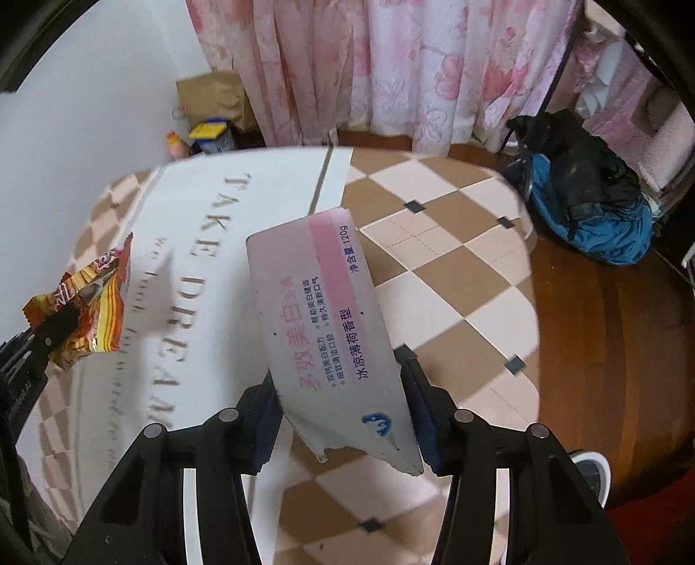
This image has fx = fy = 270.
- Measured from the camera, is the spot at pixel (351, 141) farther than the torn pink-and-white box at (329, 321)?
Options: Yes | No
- Yes
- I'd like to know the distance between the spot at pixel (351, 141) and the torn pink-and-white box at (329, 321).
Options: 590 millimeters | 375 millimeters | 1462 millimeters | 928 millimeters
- 928 millimeters
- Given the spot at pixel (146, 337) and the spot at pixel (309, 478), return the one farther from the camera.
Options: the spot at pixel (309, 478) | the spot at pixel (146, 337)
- the spot at pixel (146, 337)
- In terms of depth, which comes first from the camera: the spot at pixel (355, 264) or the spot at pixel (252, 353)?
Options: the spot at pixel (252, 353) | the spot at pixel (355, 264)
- the spot at pixel (355, 264)
